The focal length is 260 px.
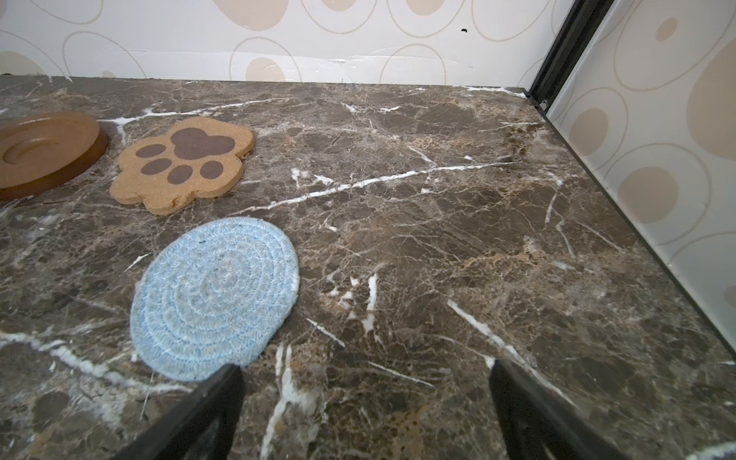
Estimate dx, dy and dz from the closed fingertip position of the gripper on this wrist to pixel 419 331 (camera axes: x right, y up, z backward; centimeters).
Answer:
(3.4, -1.1, -7.2)

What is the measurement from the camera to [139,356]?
0.152m

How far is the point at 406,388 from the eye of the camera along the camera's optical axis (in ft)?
0.486

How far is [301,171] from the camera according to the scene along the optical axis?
25.1cm

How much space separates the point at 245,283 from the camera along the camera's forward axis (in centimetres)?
17.4

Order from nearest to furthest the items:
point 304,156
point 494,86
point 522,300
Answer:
point 522,300 → point 304,156 → point 494,86

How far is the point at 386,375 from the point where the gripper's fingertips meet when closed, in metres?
0.066

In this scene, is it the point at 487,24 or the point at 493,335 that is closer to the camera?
the point at 493,335

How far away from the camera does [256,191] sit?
0.766 ft

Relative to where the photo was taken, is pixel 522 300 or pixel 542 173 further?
pixel 542 173

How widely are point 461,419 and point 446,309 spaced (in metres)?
0.057

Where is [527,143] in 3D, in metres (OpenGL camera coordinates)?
(0.182, 0.090, -0.293)

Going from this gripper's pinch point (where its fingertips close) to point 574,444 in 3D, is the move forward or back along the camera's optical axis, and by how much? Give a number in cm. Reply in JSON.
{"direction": "back", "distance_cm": 3.6}

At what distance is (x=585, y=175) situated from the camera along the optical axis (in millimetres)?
265

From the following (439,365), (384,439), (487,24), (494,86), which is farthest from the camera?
(494,86)

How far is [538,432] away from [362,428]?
0.316ft

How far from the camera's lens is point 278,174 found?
24.7cm

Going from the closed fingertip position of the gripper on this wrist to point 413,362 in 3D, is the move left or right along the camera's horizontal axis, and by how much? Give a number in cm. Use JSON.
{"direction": "right", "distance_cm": 2.9}

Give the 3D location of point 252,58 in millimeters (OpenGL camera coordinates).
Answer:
(-167, 229, -371)

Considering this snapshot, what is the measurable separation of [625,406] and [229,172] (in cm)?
32.3

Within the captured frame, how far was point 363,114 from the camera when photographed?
1.035 ft

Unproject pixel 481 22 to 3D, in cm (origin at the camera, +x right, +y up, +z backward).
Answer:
(15.4, 26.2, -35.0)

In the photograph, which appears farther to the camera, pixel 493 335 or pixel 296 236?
pixel 296 236

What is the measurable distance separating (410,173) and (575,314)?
6.52 inches

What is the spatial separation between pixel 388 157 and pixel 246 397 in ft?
0.721

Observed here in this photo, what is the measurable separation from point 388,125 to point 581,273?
0.226 meters

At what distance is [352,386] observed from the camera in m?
0.148
